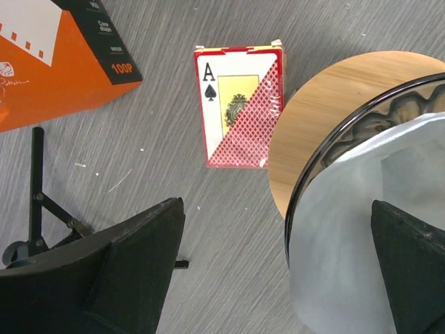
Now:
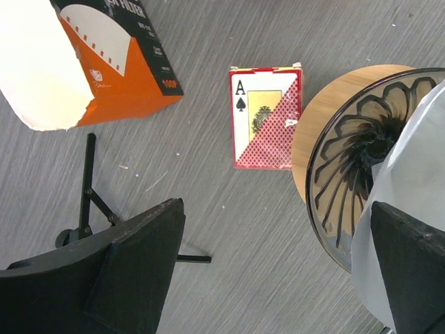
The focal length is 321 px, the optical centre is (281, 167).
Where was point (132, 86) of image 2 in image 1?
[64, 77]
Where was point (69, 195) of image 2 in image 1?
[22, 197]
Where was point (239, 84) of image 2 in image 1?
[207, 67]
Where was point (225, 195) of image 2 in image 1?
[200, 195]
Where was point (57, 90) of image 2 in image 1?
out of view
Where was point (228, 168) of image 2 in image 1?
[201, 165]
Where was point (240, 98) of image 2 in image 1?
[209, 85]
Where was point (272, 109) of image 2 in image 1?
[248, 97]
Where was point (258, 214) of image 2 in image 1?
[238, 215]
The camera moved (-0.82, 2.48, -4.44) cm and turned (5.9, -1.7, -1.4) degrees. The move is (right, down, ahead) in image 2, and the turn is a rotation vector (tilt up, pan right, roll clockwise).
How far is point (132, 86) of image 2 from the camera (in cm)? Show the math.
Match in image 1: (64, 77)
Lens distortion: small
With the camera's turn undone = (64, 77) rotated by (-5.9, 1.7, 1.4) degrees = (84, 108)
Disparity in x = 84 − 132 = -48 px
Pixels from centre = 84 − 281 = -197 px
Depth = (focal length × move right − pixels from centre × move ahead) / disparity = (321 × (-0.82) − (-197) × (-4.44)) / (-48) = (-263.22 − 874.68) / (-48) = -1137.9 / (-48) = 23.7 cm
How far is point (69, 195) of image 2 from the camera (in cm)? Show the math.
Match in image 1: (22, 197)
Lens distortion: small
With the camera's turn undone = (22, 197) rotated by (-5.9, 1.7, 1.4) degrees = (33, 223)
Disparity in x = 33 − 69 = -36 px
Pixels from centre = 33 − 281 = -248 px
Depth = (focal length × move right − pixels from centre × move ahead) / disparity = (321 × (-0.82) − (-248) × (-4.44)) / (-36) = (-263.22 − 1101.12) / (-36) = -1364.34 / (-36) = 37.9 cm
